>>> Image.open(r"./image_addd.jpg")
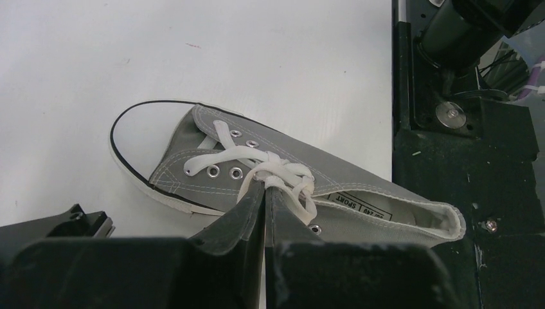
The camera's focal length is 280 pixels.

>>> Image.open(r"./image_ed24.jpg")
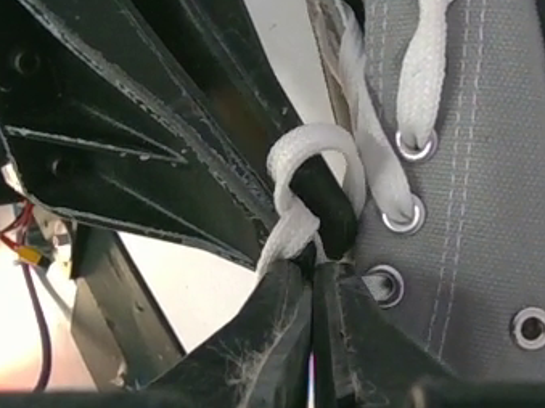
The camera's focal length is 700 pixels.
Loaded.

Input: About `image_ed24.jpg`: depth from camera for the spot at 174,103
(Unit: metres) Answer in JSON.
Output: {"value_m": 0.144}
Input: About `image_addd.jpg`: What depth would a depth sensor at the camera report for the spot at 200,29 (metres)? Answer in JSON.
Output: {"value_m": 0.299}
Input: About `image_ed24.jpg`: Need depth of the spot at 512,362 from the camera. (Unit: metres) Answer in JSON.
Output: {"value_m": 0.153}
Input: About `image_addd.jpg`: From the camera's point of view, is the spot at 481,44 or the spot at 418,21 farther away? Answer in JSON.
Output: {"value": "spot at 418,21"}
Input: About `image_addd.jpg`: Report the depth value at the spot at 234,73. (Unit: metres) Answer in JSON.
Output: {"value_m": 0.280}
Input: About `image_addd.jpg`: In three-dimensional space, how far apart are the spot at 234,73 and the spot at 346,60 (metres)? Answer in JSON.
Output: {"value_m": 0.120}
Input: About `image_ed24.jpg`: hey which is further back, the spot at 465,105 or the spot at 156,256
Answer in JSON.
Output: {"value": "spot at 156,256"}
